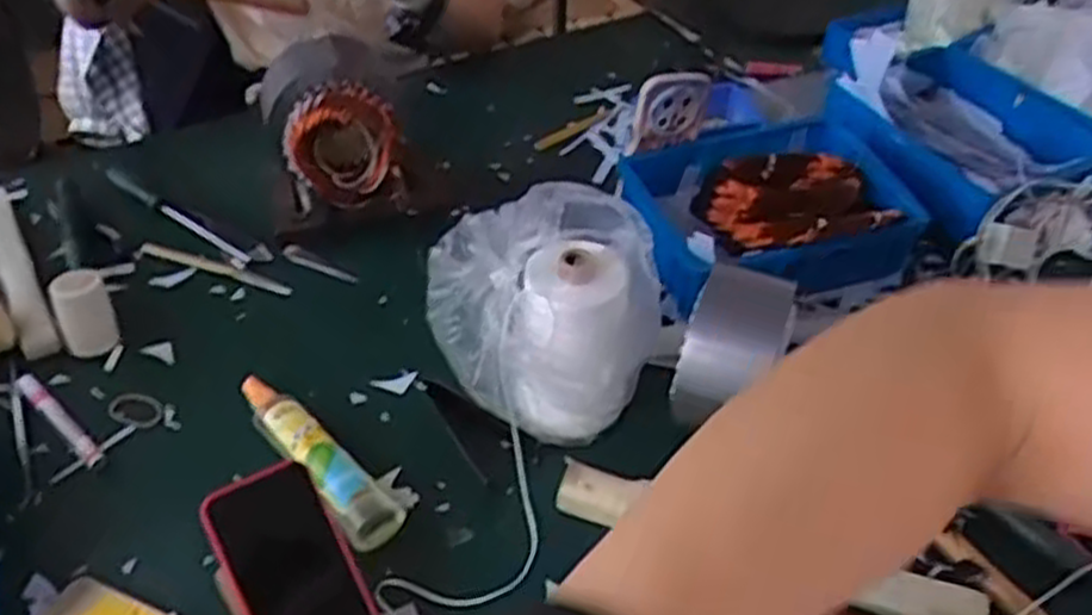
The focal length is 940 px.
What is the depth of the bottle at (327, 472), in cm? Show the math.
Opposite edges: (241, 386), (392, 537)
True size parallel to the image plane ≈ 18.3 cm
Size in the image = √((392 - 241)² + (537 - 386)²) = 214 px
Distance = focal length × true size / size in the image = 940 × 18.3 / 214 = 80.4 cm
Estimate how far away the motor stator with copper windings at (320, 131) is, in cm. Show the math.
Opposite edges: (336, 34), (336, 207)
True size parallel to the image plane ≈ 18.1 cm
Size in the image = 207 - 34 = 173 px
Distance = focal length × true size / size in the image = 940 × 18.1 / 173 = 98.3 cm
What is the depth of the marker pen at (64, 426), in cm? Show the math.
Opposite edges: (20, 375), (97, 461)
True size parallel to the image plane ≈ 10.4 cm
Size in the image = √((97 - 20)² + (461 - 375)²) = 115 px
Distance = focal length × true size / size in the image = 940 × 10.4 / 115 = 85.0 cm
